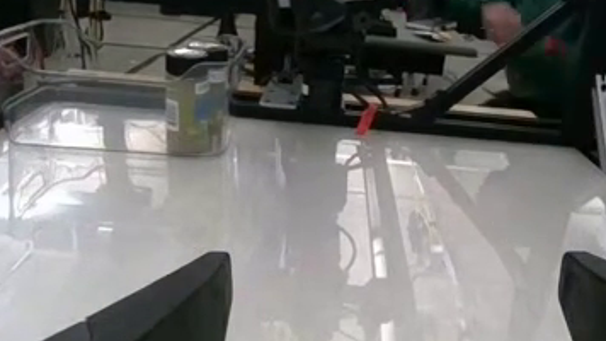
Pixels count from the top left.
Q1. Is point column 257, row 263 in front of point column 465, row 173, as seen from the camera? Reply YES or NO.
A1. YES

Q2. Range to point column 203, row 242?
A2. About 451 mm.

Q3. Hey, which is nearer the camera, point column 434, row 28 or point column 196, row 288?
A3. It looks like point column 196, row 288 is nearer.

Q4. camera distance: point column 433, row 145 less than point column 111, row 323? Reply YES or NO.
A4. NO

